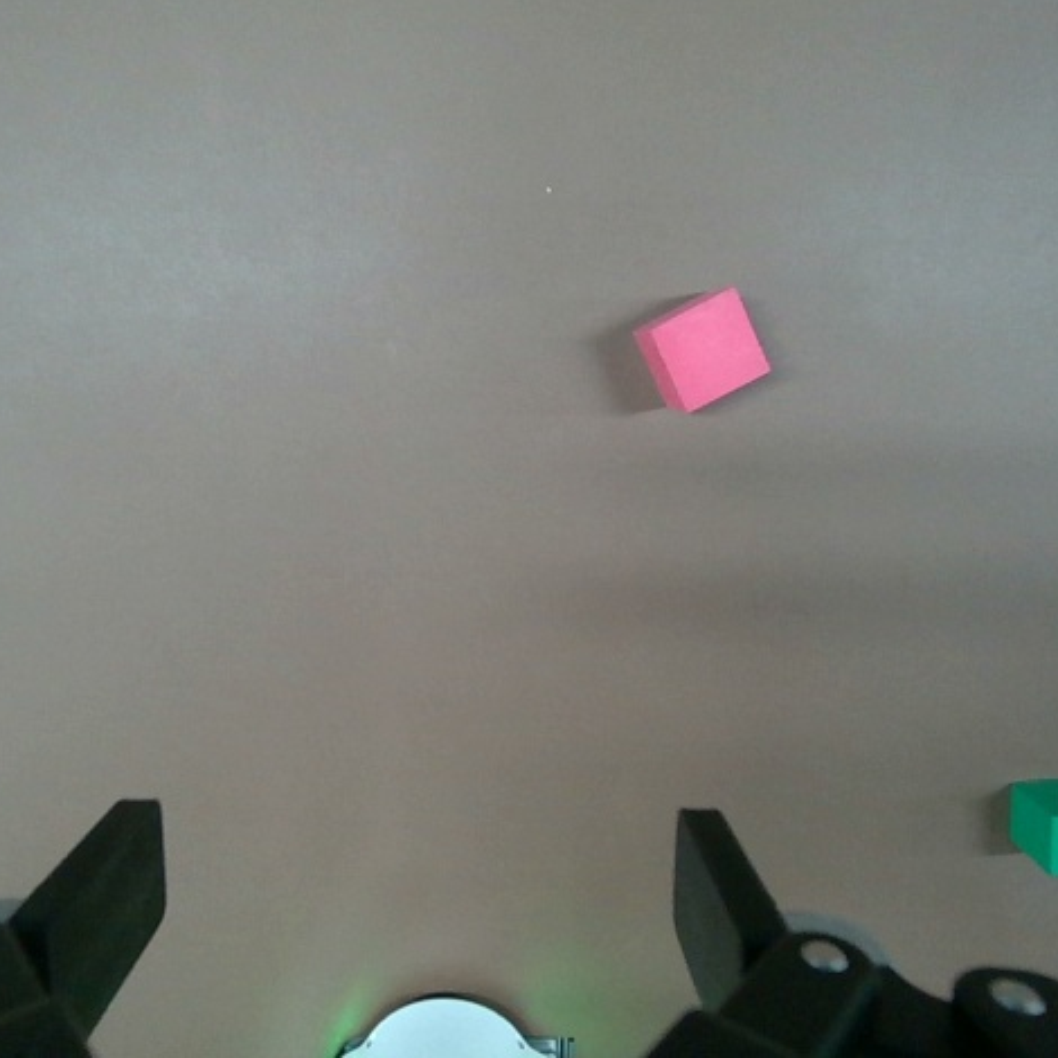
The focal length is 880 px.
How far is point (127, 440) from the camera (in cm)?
62.6
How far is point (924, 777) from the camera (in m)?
0.682
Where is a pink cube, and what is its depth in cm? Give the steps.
Position in the image: (701, 350)
Edges: (654, 375), (751, 327)
Size in pixels = √((751 − 654)² + (375 − 327)²) = 108 px
Actual size ≈ 6.7 cm
Distance from the camera = focal length × actual size ÷ size in pixels = 880 × 6.7 ÷ 108 = 54.6 cm
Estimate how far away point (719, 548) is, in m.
0.643
